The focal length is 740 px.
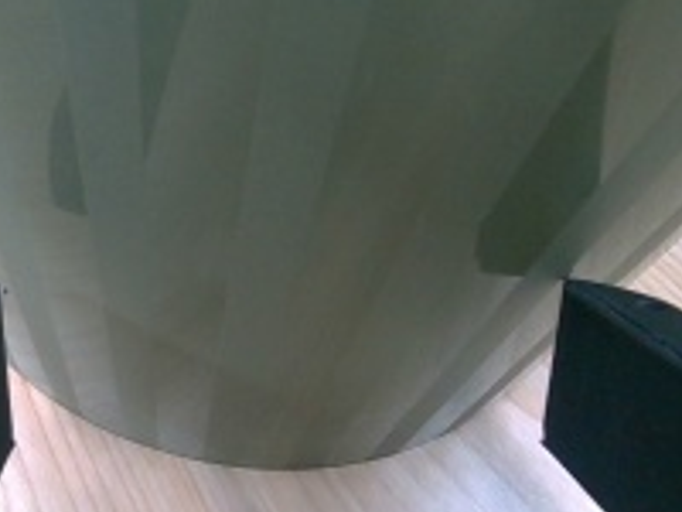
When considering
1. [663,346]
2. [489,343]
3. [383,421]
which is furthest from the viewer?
[383,421]

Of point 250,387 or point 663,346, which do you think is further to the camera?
point 250,387

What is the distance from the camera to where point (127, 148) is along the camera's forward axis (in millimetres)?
71

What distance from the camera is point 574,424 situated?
0.095 metres

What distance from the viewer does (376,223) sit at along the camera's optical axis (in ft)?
0.296

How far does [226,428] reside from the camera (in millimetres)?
133

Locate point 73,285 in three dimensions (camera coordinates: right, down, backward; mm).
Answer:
(-37, 4, -98)

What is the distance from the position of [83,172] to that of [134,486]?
8.0 cm

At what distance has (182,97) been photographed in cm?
6.5

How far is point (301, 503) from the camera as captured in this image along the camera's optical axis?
0.146 meters

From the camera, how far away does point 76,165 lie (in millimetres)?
82

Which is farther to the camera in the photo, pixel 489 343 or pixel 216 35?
pixel 489 343

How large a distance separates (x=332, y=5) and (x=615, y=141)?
1.50 inches

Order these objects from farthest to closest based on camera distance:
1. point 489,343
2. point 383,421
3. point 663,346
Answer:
1. point 383,421
2. point 489,343
3. point 663,346

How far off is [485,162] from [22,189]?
56 millimetres

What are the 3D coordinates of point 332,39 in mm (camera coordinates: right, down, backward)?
(-1, -20, -69)

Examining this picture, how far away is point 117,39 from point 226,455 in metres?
0.100

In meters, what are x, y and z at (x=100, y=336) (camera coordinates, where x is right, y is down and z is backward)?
(-0.036, 0.012, -0.106)

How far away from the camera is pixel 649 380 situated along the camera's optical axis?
3.26 inches

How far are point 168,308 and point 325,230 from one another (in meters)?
0.029

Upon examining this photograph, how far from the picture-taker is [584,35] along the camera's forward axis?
74 millimetres

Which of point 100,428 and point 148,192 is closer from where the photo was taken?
point 148,192
